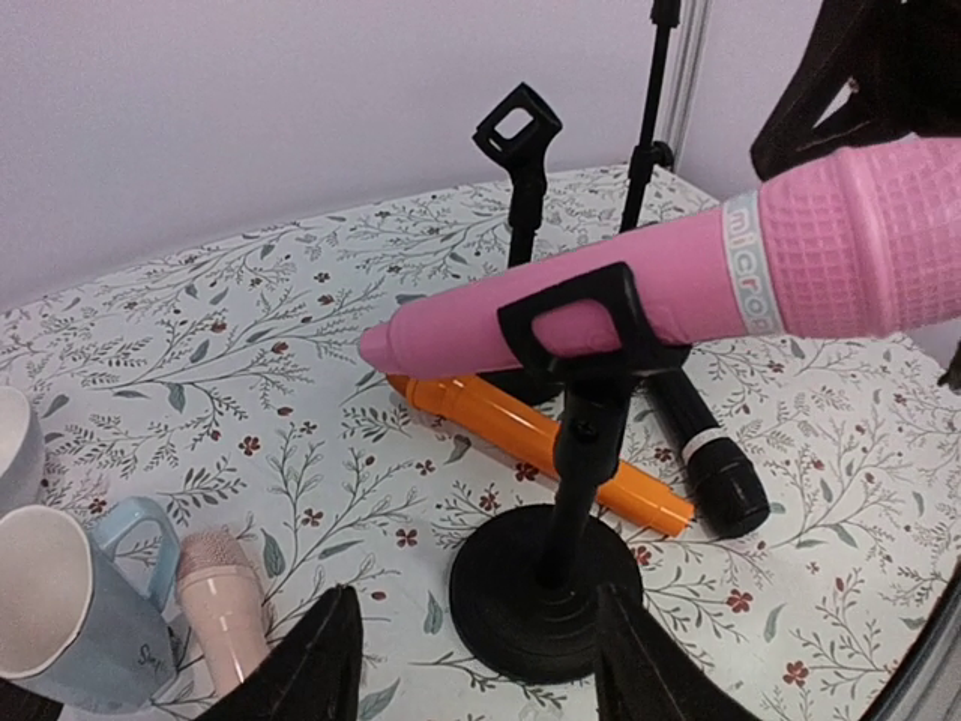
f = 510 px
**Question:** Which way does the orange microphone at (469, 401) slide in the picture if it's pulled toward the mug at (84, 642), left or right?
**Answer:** left

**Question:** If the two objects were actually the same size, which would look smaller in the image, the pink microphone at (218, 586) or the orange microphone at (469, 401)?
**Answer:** the orange microphone

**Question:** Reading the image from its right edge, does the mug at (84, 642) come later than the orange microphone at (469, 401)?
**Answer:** yes

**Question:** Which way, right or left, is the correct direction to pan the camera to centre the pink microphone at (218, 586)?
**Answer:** left

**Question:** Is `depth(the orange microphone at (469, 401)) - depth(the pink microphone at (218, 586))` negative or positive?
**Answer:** positive

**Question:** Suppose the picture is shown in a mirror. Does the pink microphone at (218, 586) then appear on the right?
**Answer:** yes

